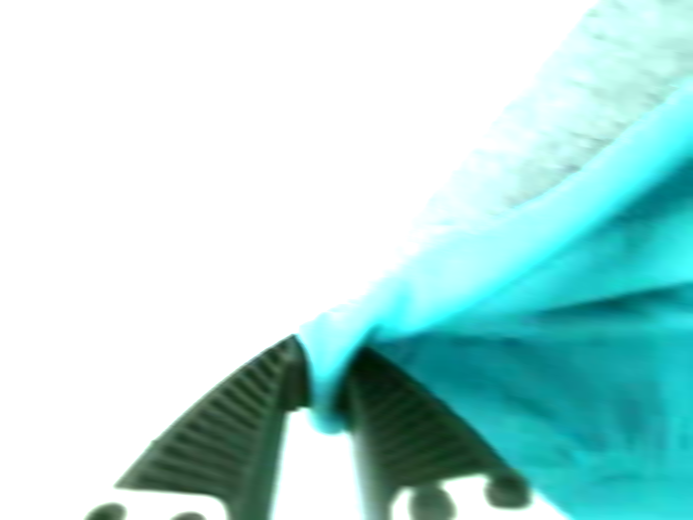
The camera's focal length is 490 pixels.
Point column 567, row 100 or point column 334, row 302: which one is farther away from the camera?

point column 334, row 302

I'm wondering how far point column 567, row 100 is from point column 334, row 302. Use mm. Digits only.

201

